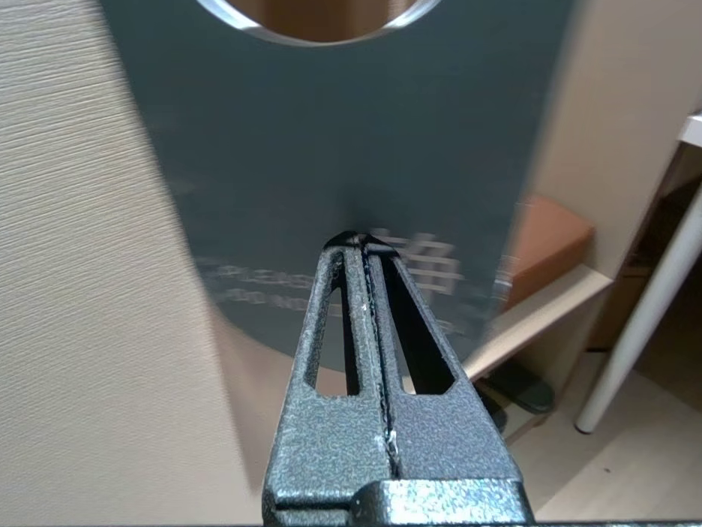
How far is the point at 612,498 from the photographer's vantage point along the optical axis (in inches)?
39.48

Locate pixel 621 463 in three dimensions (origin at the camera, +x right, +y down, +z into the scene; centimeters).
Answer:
(56.9, 42.3, 106.4)

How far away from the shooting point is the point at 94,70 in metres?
0.126

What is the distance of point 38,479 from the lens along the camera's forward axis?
0.182 meters

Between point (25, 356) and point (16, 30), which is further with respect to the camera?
point (25, 356)

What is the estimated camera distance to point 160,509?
24.3 centimetres

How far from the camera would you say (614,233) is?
2.796 ft

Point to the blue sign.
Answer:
(322, 142)

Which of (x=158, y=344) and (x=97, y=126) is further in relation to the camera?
(x=158, y=344)

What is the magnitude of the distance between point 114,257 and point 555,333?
101.1 centimetres

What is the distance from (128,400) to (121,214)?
8.5 cm

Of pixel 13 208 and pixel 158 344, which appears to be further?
pixel 158 344

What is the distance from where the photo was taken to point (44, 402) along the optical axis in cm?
16.7

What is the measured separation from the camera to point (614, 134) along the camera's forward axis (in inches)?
31.18

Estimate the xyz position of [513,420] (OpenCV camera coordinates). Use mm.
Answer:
(341, 332, 1055)

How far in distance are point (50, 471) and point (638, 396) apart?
1.311m

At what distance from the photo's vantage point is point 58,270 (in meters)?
0.147

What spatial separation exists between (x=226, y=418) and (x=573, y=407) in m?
1.113
